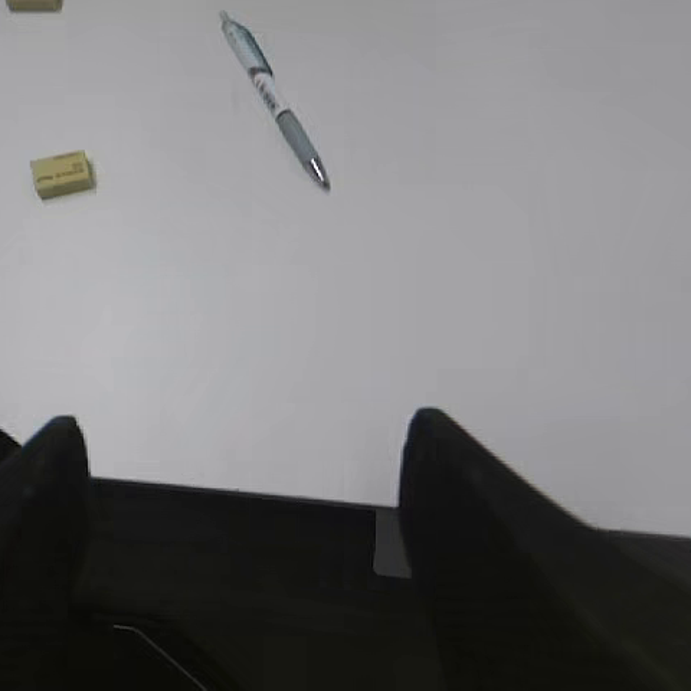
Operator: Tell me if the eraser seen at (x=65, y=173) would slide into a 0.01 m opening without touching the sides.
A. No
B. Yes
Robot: A. No
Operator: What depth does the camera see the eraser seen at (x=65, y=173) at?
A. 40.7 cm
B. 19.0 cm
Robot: A. 40.7 cm
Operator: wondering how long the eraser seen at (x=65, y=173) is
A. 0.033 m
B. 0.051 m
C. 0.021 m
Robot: A. 0.033 m
